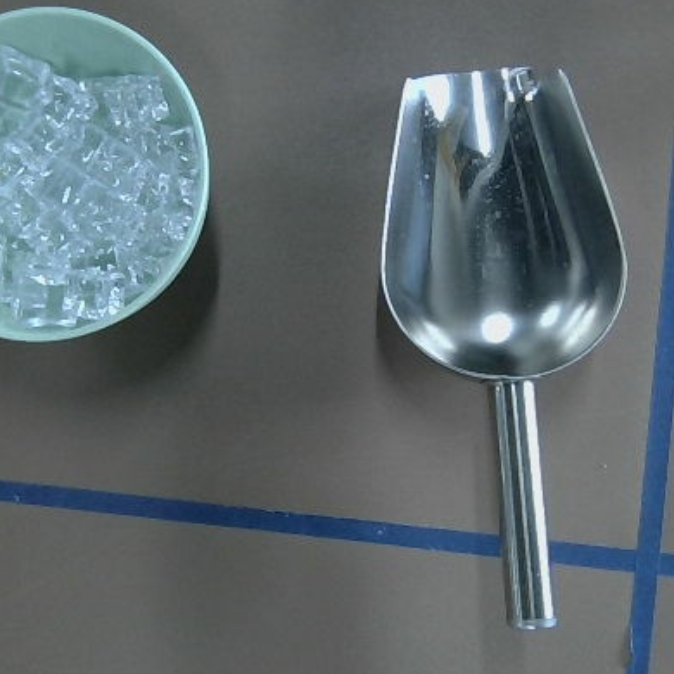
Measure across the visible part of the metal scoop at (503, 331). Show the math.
True span: about 21.3 cm
Edges: (503, 69), (503, 557)
Span in pixels = 557 - 69 = 488 px
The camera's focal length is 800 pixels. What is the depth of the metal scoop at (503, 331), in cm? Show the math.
Distance from the camera = focal length * true span / span in pixels = 800 * 21.3 / 488 = 34.9 cm
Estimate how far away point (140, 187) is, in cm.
33.5
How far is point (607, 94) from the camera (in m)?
0.366
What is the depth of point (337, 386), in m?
0.367
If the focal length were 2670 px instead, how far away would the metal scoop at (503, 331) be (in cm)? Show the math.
Distance from the camera = focal length * true span / span in pixels = 2670 * 21.3 / 488 = 116.5 cm
